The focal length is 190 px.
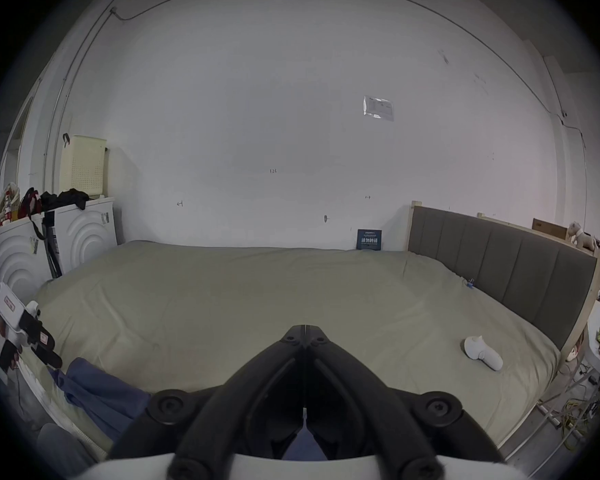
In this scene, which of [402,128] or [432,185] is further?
[432,185]

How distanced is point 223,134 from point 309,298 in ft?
3.562

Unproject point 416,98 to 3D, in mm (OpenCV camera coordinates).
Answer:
(840, -1044, 1003)

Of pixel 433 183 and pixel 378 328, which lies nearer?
pixel 378 328

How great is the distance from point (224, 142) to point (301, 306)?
1.064m

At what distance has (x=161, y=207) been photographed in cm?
113.3

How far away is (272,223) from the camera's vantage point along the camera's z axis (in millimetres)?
1192

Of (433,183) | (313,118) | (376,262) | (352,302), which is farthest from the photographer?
(433,183)

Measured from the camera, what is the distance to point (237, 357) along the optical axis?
0.349 m

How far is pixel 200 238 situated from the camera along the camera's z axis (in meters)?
1.193

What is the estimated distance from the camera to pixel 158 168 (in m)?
1.068

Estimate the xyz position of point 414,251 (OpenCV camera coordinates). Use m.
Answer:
(0.714, 0.071, 1.070)

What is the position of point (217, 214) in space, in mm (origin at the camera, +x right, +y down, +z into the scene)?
(-524, -162, 1165)

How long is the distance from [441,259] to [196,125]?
5.412ft

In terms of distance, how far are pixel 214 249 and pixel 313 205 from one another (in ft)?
2.120

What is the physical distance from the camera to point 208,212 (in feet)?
3.800

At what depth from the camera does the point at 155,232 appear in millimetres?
1172

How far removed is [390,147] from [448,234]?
687mm

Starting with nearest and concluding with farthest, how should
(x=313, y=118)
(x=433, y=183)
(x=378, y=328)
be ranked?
1. (x=378, y=328)
2. (x=313, y=118)
3. (x=433, y=183)

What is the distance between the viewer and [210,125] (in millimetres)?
1026

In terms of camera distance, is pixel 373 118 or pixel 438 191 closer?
pixel 373 118

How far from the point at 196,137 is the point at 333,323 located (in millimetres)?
1296

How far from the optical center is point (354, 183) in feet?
3.784
